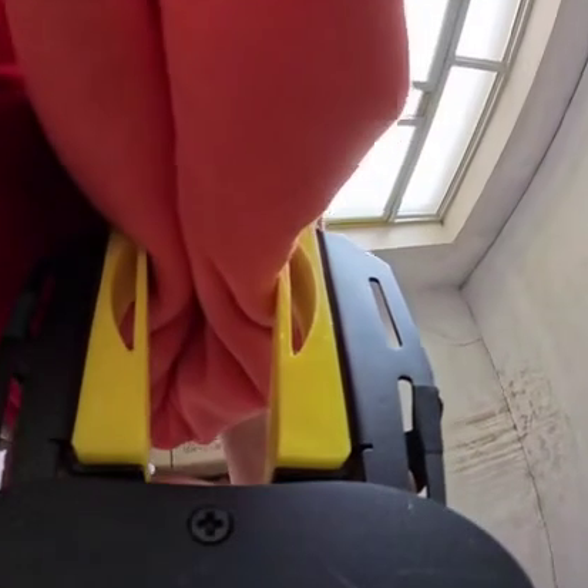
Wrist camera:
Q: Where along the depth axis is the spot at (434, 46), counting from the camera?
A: about 2.21 m
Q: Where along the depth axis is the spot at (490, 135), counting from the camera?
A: about 2.69 m
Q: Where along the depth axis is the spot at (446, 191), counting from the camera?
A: about 3.30 m
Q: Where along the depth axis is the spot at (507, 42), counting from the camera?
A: about 2.20 m
